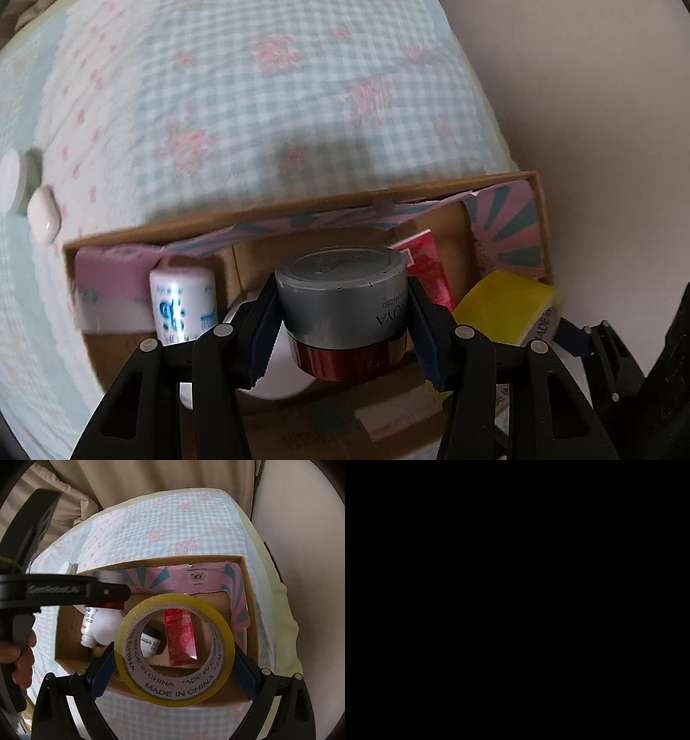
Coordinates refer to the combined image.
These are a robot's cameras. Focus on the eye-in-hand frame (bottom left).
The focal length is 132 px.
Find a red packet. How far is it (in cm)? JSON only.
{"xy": [181, 636], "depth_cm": 17.7}
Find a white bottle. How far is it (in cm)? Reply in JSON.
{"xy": [88, 628], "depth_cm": 21.1}
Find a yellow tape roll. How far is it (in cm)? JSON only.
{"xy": [172, 693], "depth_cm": 9.6}
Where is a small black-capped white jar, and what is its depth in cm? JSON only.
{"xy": [150, 643], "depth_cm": 18.3}
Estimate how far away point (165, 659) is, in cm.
21.1
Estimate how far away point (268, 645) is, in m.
0.171
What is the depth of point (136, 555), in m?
0.295
